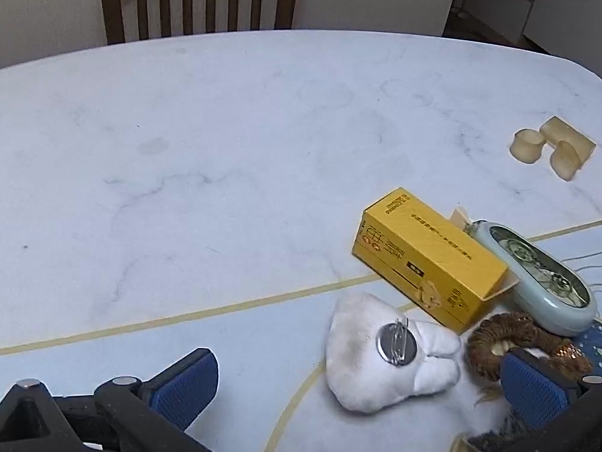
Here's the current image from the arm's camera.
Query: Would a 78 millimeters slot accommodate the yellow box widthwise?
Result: Yes
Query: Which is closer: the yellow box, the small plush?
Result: The small plush
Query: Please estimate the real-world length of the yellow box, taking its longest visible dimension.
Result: About 72 millimeters
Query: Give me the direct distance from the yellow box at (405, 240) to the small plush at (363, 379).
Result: About 69 millimeters
